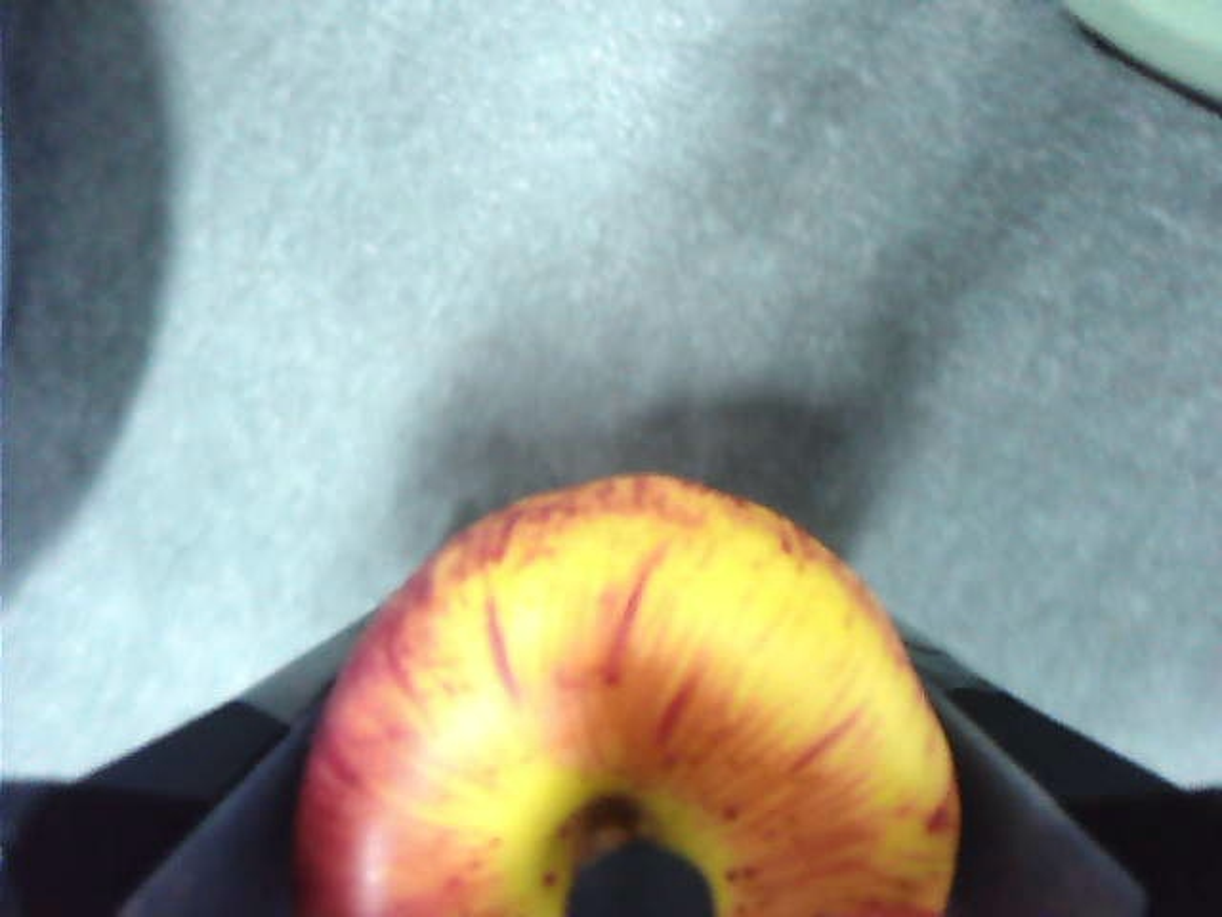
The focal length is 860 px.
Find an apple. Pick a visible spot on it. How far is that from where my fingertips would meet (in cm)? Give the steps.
Where the fingertips would meet: pixel (625, 622), depth: about 13.4 cm
Apple: pixel (631, 688), depth: about 7.5 cm
Ahead = object depth - fingertip depth = 7.5 - 13.4 = -5.9 cm
Right of the fingertips: about 0.1 cm
Down from the fingertips: about -0.6 cm
Distance = sqrt(ahead^2 + right^2 + down^2) = sqrt((-5.9)^2 + 0.1^2 + (-0.6)^2) = 5.9 cm
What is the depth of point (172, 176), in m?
0.131
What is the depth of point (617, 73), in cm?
13.0
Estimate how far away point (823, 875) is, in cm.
7.5
